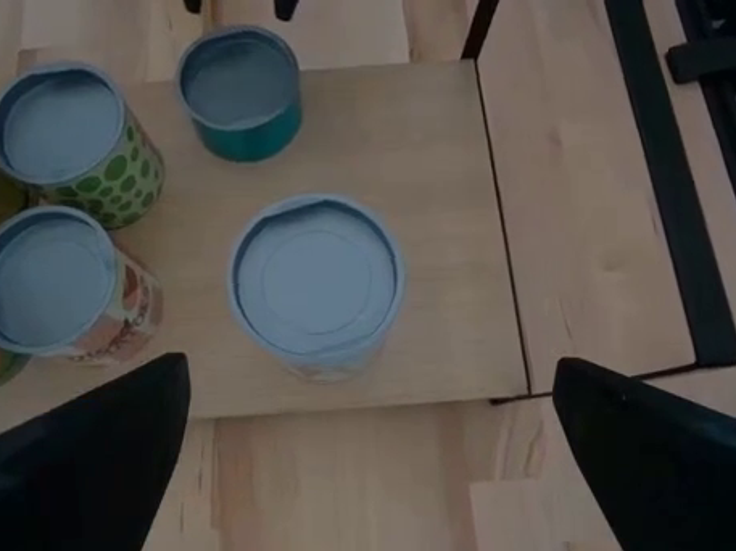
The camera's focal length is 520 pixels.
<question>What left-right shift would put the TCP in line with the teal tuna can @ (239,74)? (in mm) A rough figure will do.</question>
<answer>left by 62</answer>
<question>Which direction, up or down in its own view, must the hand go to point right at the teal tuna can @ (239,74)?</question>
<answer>up</answer>
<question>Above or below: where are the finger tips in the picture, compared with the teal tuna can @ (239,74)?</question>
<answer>below</answer>
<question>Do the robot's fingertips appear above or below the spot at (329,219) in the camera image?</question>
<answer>below</answer>
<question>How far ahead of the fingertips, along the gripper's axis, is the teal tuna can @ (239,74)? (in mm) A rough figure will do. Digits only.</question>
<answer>195</answer>
